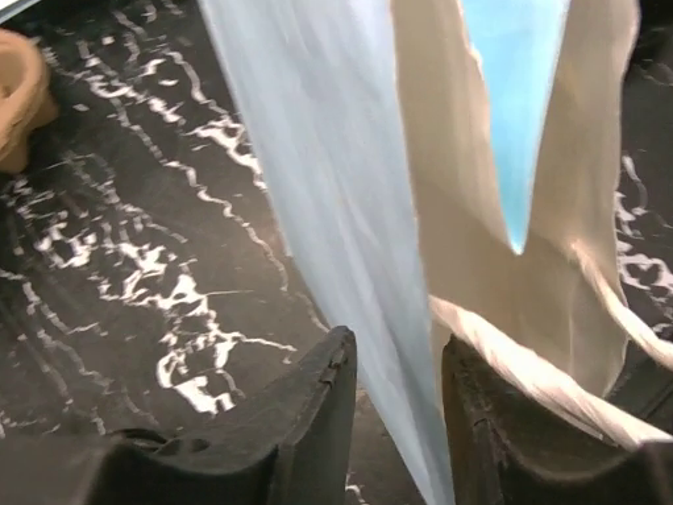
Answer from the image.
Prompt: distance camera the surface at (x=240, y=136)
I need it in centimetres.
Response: I'd say 42.2 cm.

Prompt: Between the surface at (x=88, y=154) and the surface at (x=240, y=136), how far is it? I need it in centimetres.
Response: The distance is about 11.5 cm.

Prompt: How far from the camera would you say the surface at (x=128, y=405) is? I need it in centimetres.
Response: Around 38.0 cm.

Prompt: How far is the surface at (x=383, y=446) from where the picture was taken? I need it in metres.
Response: Looks like 0.337 m.

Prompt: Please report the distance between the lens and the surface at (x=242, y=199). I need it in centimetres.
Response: It's roughly 40.7 cm from the lens.

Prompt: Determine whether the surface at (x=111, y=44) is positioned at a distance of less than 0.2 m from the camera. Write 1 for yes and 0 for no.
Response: 0

